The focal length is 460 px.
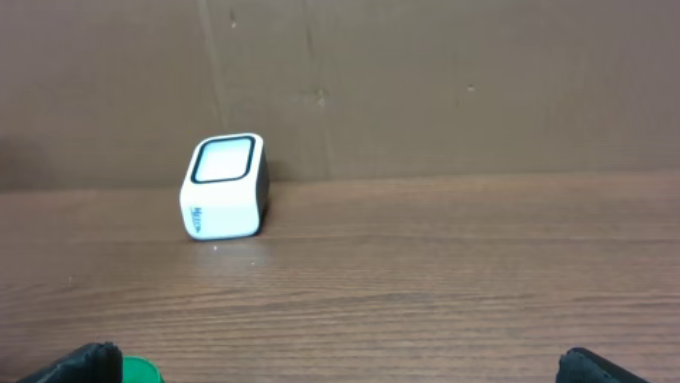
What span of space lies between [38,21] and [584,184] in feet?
2.52

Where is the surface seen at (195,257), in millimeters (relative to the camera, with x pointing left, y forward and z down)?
(159, 505, 74)

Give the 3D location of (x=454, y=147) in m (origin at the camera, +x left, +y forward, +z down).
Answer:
(-0.150, 0.604, -0.057)

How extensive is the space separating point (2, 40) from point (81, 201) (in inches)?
10.29

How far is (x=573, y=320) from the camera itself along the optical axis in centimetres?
35.0

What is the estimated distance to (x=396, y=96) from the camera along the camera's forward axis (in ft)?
1.94

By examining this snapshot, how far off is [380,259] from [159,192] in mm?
402

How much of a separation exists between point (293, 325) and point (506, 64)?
1.281 ft

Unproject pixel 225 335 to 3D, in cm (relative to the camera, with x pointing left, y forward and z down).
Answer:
(9.6, 38.3, 12.2)

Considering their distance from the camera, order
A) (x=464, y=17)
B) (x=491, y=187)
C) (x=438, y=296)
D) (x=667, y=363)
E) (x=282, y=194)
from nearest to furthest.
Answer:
(x=667, y=363)
(x=438, y=296)
(x=464, y=17)
(x=491, y=187)
(x=282, y=194)

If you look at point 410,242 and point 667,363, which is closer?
point 667,363

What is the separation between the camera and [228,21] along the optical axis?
59.4 centimetres

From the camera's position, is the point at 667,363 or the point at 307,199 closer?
the point at 667,363

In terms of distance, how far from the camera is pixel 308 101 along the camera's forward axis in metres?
0.62

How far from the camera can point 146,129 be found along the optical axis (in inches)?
27.20

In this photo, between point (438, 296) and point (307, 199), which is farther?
point (307, 199)

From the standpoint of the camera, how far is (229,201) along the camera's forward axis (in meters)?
0.51

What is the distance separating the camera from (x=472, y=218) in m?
0.51

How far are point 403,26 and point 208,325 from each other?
1.312 feet

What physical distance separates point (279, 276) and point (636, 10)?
0.47 metres

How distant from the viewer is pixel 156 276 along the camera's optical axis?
48.1 cm

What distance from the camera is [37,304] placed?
0.46 m

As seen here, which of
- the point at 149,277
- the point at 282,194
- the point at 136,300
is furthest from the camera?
the point at 282,194
